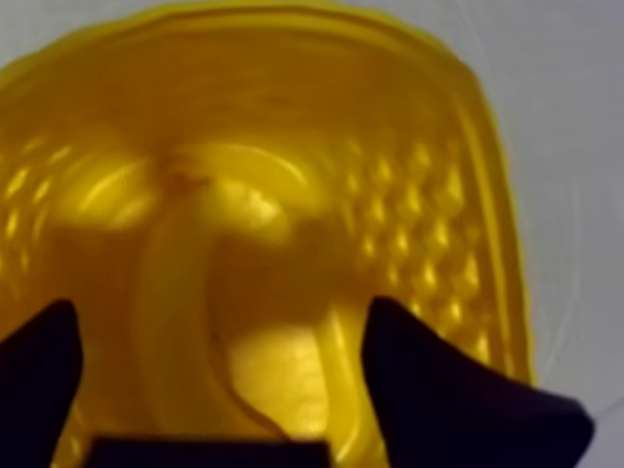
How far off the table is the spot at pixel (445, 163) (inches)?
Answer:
3.1
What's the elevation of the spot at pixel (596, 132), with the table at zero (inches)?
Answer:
0.0
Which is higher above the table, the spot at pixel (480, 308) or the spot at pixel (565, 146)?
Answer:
spot at pixel (480, 308)
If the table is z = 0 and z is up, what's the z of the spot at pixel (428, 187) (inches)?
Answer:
2.7
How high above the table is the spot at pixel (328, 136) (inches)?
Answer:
1.4
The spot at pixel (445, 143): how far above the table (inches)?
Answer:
3.3
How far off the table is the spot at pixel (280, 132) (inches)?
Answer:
1.0
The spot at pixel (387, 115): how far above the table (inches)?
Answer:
2.6
